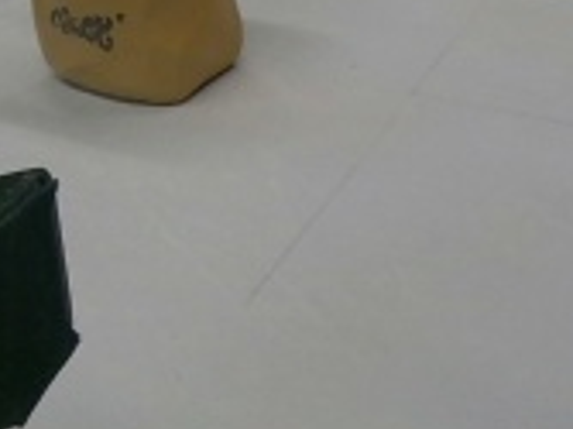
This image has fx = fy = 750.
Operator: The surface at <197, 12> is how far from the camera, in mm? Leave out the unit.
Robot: 292
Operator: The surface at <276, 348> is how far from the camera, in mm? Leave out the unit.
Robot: 199
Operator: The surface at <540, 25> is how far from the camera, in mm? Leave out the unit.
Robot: 354
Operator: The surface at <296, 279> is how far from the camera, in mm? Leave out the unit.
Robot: 219
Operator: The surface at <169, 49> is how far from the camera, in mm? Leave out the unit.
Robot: 292
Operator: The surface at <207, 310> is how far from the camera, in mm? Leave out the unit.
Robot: 212
